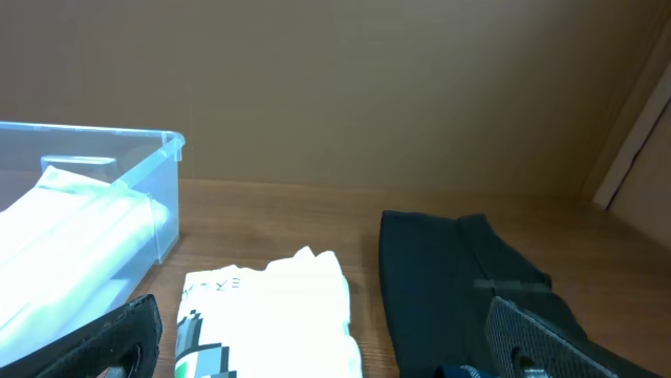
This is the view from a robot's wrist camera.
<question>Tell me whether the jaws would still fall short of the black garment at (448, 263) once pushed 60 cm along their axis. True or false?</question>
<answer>False.</answer>
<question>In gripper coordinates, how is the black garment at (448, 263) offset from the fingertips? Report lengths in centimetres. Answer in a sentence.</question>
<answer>It's 12.4 cm right, 15.7 cm down and 23.2 cm forward.</answer>
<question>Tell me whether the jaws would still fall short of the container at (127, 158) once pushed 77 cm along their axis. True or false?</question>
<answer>False.</answer>
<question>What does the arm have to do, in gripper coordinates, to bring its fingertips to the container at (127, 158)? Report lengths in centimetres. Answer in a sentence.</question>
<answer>The TCP reaches the container at (127, 158) after a tool-frame translation of 25.6 cm left, 6.9 cm down and 32.2 cm forward.</answer>
